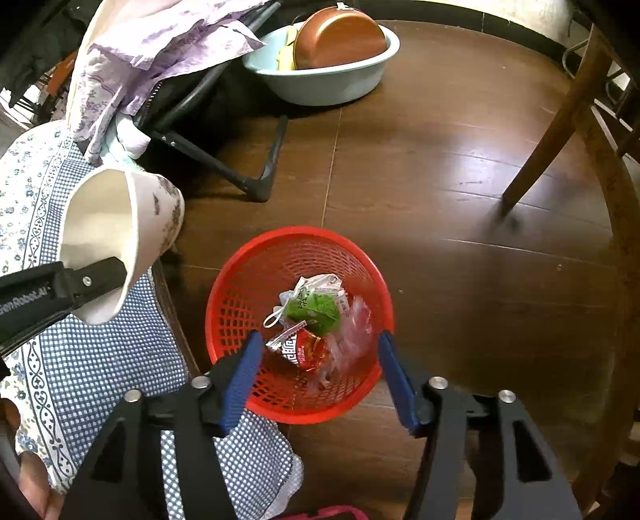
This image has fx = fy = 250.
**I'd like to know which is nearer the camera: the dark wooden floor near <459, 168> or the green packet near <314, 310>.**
Going with the green packet.

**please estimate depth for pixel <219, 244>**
About 20.0 inches from the camera.

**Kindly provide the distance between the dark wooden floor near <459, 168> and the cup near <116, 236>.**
I'd say 21.3 inches.

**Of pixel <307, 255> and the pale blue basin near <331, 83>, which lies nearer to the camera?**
I'd say pixel <307, 255>.

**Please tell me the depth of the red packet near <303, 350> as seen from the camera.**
11.9 inches.

